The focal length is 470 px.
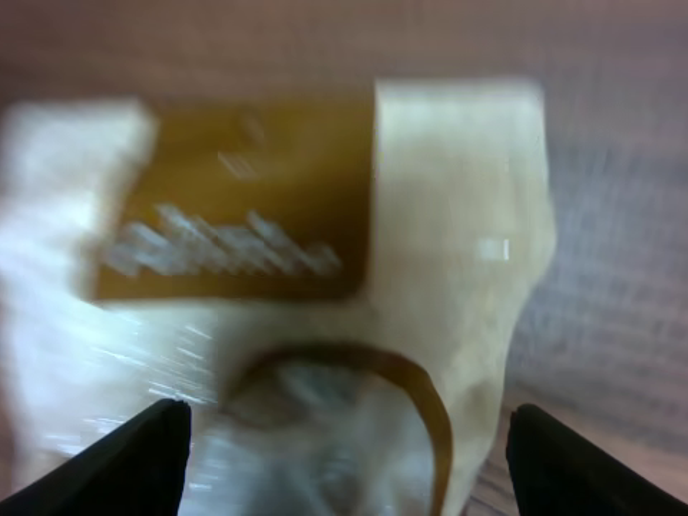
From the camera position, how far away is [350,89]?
135 millimetres

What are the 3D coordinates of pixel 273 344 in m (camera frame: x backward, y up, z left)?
(-0.132, -0.024, 0.020)

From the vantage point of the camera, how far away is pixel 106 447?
7.1 cm

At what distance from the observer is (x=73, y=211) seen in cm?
14.6

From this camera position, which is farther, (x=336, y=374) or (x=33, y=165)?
(x=33, y=165)

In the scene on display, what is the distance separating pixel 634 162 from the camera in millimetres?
122

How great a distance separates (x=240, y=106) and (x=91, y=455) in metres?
0.103

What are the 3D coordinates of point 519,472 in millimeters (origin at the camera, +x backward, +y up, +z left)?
(-89, -41, -34)

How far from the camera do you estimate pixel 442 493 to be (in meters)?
0.123

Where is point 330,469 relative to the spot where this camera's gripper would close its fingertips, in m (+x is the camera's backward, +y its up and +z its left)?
(-0.030, -0.023, 0.005)

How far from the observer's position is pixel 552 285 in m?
0.124

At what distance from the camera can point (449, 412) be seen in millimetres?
124

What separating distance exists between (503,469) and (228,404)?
0.077 metres

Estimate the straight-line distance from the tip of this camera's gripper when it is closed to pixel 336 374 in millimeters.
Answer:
33

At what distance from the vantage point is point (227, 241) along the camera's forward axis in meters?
0.137

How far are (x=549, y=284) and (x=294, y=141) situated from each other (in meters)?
0.082

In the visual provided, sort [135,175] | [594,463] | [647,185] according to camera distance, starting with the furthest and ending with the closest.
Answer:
[135,175], [647,185], [594,463]

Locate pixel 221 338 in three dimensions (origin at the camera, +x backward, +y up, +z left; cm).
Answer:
(-13.5, -2.3, 3.5)

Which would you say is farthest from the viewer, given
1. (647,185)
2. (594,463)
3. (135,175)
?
(135,175)

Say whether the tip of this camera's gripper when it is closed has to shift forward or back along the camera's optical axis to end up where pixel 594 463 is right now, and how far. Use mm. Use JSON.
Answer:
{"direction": "back", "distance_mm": 29}

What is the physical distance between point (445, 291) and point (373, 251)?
2.3 cm

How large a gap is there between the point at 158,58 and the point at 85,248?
64mm

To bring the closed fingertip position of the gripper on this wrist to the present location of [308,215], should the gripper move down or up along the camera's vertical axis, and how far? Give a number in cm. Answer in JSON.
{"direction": "up", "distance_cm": 4.7}

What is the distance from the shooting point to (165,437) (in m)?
0.084

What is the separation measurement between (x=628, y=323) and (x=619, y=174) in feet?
0.130

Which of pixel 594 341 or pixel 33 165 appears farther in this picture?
pixel 33 165

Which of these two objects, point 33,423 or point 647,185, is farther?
point 33,423
